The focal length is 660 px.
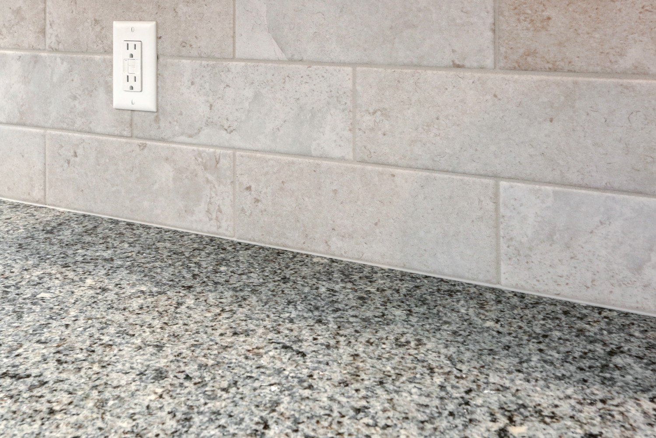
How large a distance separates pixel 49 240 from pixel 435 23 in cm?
69

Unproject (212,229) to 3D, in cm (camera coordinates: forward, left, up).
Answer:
(111, 19, -2)

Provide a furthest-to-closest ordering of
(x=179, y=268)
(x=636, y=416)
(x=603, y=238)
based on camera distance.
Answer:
1. (x=179, y=268)
2. (x=603, y=238)
3. (x=636, y=416)

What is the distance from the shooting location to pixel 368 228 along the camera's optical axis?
97 centimetres

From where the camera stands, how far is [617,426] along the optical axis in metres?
0.54

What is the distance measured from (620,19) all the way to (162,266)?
2.22 ft

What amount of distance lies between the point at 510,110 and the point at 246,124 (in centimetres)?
42

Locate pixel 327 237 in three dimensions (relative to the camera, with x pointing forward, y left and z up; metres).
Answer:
(1.01, 0.00, -0.03)

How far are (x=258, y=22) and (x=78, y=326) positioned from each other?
538 mm

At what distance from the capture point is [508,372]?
634mm

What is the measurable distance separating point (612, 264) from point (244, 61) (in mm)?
612

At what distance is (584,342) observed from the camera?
71 cm

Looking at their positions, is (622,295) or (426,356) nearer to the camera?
(426,356)

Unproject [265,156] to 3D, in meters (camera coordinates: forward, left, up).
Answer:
(1.04, 0.10, 0.10)

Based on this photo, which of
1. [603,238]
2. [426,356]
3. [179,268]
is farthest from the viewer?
[179,268]

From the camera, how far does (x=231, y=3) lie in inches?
41.0

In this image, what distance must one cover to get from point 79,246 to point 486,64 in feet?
2.20

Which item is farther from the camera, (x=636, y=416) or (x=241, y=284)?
(x=241, y=284)

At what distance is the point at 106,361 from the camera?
64 cm

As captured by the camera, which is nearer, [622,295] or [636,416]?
[636,416]

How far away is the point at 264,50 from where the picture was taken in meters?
1.02

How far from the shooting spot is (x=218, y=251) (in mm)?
1033

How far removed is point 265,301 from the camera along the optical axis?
0.82m
